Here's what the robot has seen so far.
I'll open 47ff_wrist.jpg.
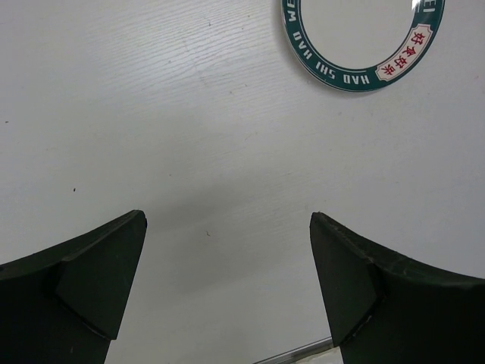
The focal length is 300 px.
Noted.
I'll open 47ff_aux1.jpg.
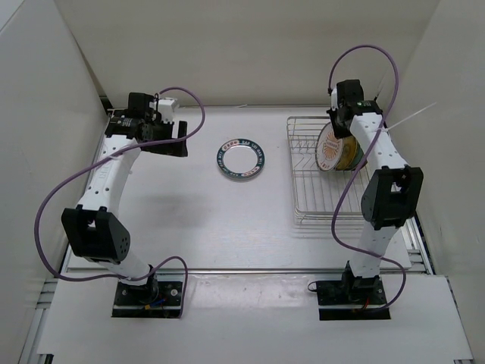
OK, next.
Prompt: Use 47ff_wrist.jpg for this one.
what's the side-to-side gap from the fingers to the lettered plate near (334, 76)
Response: Right by 11.0 cm.

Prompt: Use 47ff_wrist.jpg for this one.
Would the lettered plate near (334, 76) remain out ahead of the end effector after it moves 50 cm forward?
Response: No.

